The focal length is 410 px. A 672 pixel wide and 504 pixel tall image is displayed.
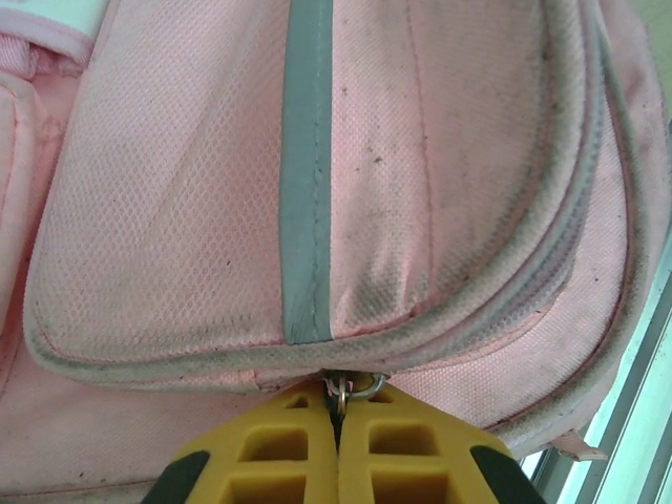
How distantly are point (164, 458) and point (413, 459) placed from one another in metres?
0.085

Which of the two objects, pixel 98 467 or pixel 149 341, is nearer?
pixel 149 341

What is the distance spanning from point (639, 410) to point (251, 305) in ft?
0.798

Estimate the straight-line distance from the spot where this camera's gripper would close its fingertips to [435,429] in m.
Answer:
0.030

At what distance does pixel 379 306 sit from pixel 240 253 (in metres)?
0.032

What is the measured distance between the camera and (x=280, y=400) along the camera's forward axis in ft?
0.263

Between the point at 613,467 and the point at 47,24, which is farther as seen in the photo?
the point at 613,467

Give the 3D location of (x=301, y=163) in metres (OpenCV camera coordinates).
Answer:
(-0.006, -0.017, 0.081)

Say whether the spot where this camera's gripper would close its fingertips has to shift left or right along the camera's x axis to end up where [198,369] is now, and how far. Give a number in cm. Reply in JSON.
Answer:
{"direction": "left", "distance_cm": 2.8}

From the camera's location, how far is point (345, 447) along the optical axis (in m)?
0.063

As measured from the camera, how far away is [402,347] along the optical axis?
0.241 ft

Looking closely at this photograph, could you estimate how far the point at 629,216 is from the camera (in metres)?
0.110

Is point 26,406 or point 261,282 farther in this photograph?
point 26,406

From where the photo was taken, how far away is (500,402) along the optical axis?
0.101m

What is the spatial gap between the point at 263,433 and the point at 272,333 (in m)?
0.018

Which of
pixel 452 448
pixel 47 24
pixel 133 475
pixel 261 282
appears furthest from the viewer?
pixel 47 24

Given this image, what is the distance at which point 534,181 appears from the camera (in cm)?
7.5

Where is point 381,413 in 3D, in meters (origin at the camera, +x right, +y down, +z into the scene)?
(0.009, 0.030, 0.074)

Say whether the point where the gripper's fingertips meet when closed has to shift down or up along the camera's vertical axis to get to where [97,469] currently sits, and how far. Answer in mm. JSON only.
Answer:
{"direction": "down", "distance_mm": 29}

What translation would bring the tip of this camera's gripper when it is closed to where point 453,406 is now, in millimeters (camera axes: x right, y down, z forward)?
(29, 4, 5)

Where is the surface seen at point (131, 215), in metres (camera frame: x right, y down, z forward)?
(-0.048, -0.008, 0.098)

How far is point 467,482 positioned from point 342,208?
0.051 meters

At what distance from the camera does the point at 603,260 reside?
107mm

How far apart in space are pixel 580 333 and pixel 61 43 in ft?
0.615

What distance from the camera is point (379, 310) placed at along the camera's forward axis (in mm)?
76

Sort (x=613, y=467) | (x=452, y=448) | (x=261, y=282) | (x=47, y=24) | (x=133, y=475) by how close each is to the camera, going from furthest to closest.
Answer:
1. (x=613, y=467)
2. (x=47, y=24)
3. (x=133, y=475)
4. (x=261, y=282)
5. (x=452, y=448)

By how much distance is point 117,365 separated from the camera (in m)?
0.089
